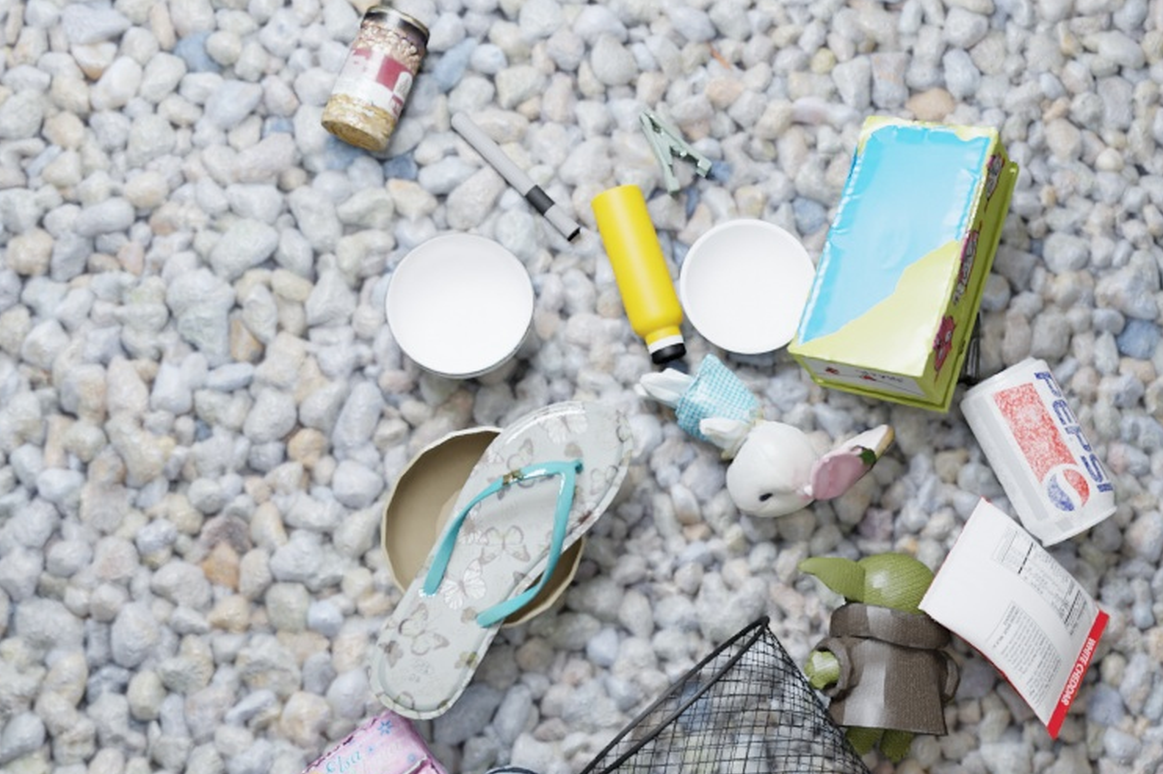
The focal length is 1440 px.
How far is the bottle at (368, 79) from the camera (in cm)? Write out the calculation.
Edges: (405, 13), (349, 144)
Actual size parallel to the image plane: about 11.6 cm
Size in pixels = sqrt((405 - 349)^2 + (144 - 13)^2) = 142 px
Distance = focal length * actual size / size in pixels = 1440 * 11.6 / 142 = 117.6 cm
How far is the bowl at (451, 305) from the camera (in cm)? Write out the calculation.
Edges: (384, 305), (535, 305)
Actual size parallel to the image plane: about 11.8 cm
Size in pixels = 535 - 384 = 151 px
Distance = focal length * actual size / size in pixels = 1440 * 11.8 / 151 = 112.5 cm
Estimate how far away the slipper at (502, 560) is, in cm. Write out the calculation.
Edges: (608, 404), (380, 704)
Actual size parallel to the image plane: about 27.4 cm
Size in pixels = sqrt((608 - 380)^2 + (704 - 404)^2) = 377 px
Distance = focal length * actual size / size in pixels = 1440 * 27.4 / 377 = 104.7 cm
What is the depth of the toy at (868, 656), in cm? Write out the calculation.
Edges: (891, 552), (891, 761)
Actual size parallel to the image plane: about 15.9 cm
Size in pixels = 761 - 552 = 209 px
Distance = focal length * actual size / size in pixels = 1440 * 15.9 / 209 = 109.6 cm
